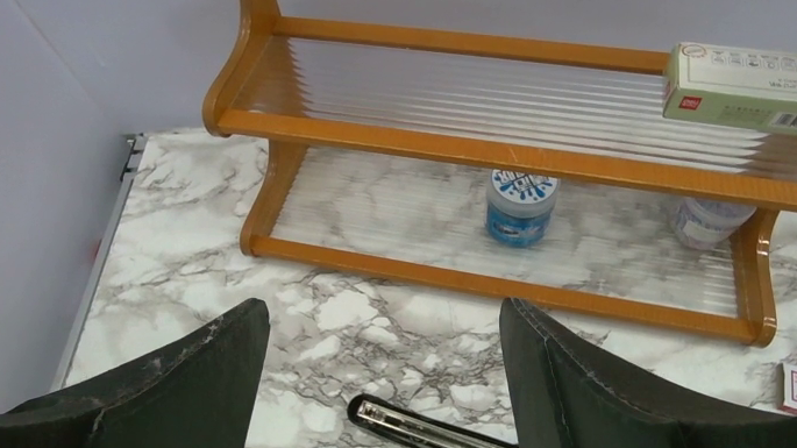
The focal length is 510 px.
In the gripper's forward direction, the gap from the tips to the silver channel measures 5.5 cm.
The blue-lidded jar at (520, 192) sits 44.7 cm from the camera.
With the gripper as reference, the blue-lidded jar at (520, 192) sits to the right.
